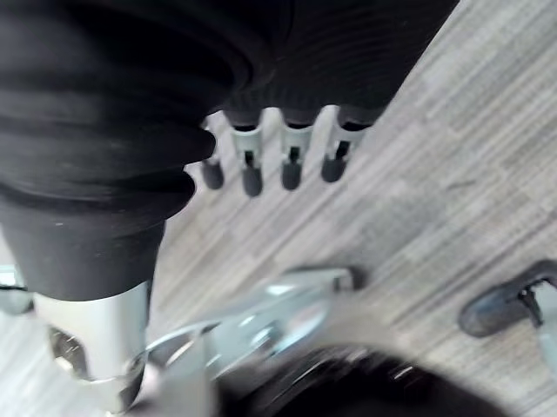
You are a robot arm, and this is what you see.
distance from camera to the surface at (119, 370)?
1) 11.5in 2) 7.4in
2
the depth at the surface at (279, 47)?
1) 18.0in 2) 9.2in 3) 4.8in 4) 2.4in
4
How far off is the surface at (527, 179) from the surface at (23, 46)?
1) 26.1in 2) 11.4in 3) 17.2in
1
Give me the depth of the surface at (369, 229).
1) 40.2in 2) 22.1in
2
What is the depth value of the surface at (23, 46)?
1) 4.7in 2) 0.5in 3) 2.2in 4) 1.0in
3
